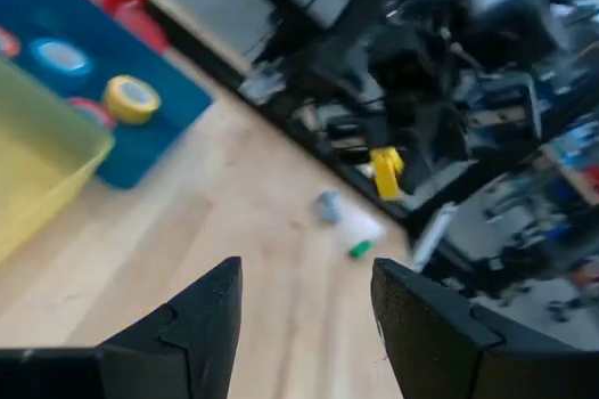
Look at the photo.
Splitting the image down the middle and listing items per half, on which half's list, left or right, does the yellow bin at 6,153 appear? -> left
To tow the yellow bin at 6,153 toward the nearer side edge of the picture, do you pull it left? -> yes
